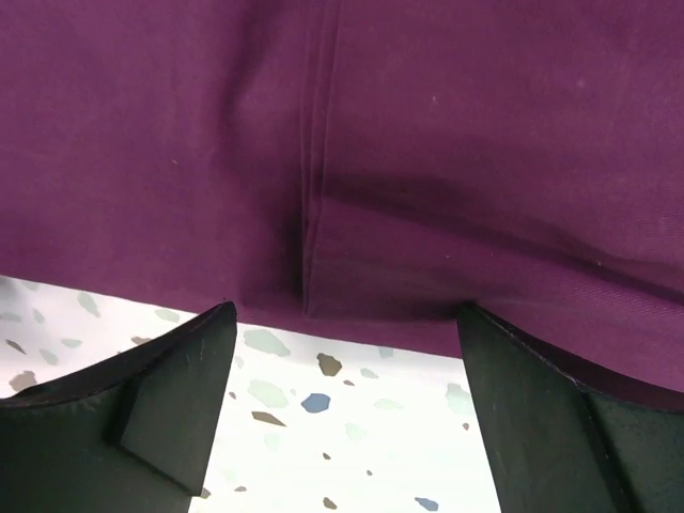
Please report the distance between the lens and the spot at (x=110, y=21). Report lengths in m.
0.122 m

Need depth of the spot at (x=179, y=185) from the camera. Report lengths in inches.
5.7 in

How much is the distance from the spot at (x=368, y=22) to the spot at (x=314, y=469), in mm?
211 mm

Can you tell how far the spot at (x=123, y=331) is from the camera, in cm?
19.0 cm

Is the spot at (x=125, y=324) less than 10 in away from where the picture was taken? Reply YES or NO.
YES

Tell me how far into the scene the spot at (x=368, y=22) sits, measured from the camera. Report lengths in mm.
108 mm

